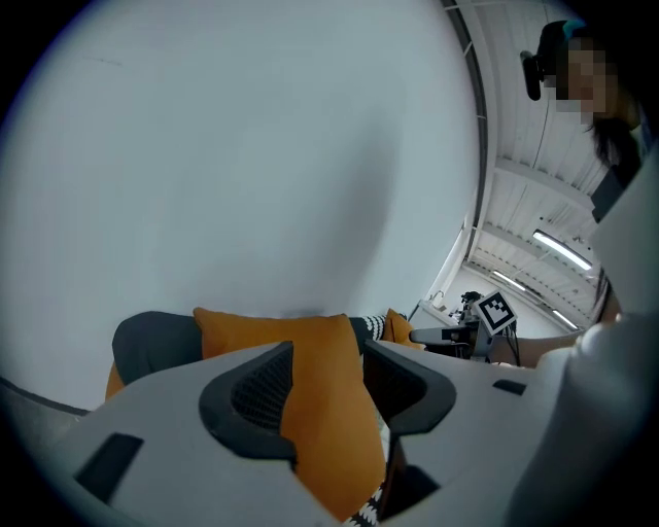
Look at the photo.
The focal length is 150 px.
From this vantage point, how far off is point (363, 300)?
67.6 centimeters.
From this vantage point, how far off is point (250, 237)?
27.8 centimeters.
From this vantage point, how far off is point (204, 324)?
21.5 centimeters.
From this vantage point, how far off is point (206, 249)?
23.4 centimeters.
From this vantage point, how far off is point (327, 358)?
33.6 centimeters.
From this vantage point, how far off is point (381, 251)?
58.9 centimeters.
